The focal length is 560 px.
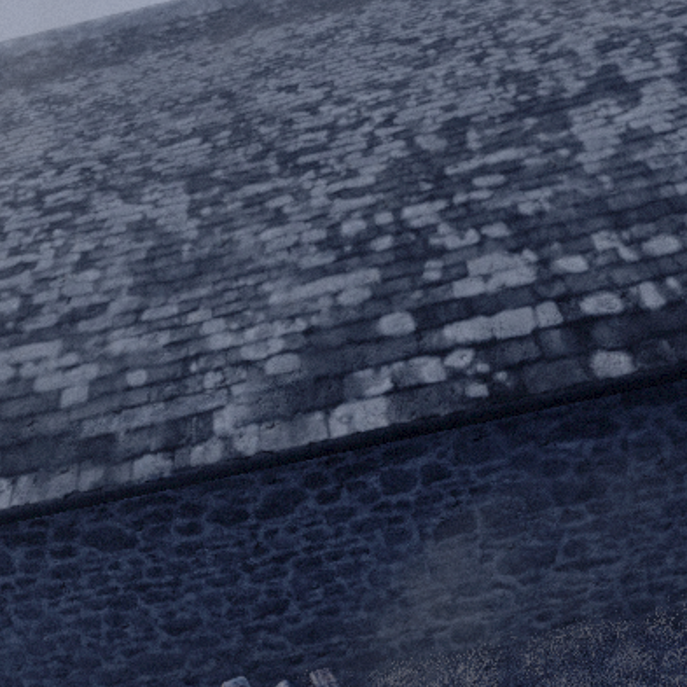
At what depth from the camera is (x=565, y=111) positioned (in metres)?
6.83

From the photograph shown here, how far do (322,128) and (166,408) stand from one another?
439 cm

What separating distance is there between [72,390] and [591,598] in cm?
551

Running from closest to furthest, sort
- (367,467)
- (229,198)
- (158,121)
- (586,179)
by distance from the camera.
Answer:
(367,467), (586,179), (229,198), (158,121)

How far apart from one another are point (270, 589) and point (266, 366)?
2.16 meters

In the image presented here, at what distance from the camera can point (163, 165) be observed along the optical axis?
788 cm

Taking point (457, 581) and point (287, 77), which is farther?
point (287, 77)

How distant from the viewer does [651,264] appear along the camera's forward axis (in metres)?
5.23

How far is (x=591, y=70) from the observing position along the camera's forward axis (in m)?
7.22

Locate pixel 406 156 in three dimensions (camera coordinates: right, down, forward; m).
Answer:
(0.78, -2.24, 6.92)

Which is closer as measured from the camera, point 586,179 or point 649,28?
point 586,179

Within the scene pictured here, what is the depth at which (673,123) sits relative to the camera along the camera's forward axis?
6291mm

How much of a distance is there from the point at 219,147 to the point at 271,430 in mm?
4619

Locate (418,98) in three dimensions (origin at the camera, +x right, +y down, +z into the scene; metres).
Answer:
(1.02, -3.22, 7.63)

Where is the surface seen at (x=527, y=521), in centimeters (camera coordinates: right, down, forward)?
(174, 169, 508)

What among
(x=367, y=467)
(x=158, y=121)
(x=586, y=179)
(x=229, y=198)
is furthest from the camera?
(x=158, y=121)

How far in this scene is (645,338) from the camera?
4784 mm

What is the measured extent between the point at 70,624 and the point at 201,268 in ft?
12.7

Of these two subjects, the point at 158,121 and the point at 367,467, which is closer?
the point at 367,467

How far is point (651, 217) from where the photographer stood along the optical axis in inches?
219

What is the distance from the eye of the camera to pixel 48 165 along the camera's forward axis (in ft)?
27.5

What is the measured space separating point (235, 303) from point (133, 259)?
1612 mm

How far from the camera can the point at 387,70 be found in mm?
8221
